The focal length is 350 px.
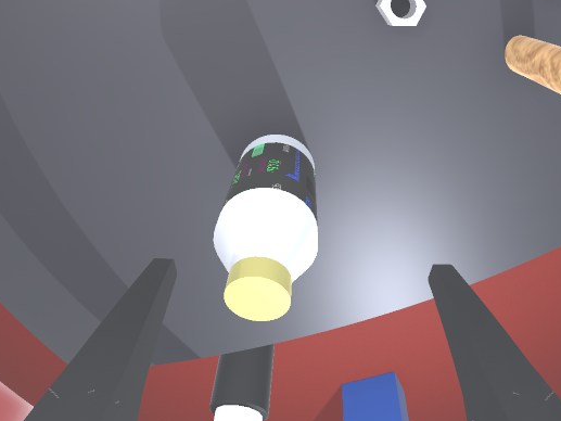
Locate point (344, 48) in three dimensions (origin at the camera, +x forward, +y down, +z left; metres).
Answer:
(0.206, -0.104, -0.041)

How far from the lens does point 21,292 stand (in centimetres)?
37.8

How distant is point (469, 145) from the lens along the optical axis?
235 millimetres

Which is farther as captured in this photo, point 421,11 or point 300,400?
point 300,400

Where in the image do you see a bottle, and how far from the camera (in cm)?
(268,227), 16.3 cm

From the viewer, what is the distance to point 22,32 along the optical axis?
20.0cm

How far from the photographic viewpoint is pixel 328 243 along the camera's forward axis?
0.294 meters

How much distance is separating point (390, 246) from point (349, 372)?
1802 millimetres

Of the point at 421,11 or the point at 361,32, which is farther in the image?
the point at 361,32

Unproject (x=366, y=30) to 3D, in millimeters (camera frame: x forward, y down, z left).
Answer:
(198, -114, -54)

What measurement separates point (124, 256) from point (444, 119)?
1.007 feet

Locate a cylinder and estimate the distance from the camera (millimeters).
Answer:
(553, 67), 143 millimeters

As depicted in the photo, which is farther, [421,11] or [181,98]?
[181,98]

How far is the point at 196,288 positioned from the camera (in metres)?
0.335

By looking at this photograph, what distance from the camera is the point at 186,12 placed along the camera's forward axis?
197 mm

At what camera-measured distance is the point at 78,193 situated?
11.09 inches

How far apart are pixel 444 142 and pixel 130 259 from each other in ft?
0.978

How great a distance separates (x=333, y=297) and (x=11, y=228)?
36.1 cm

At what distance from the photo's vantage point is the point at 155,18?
200mm
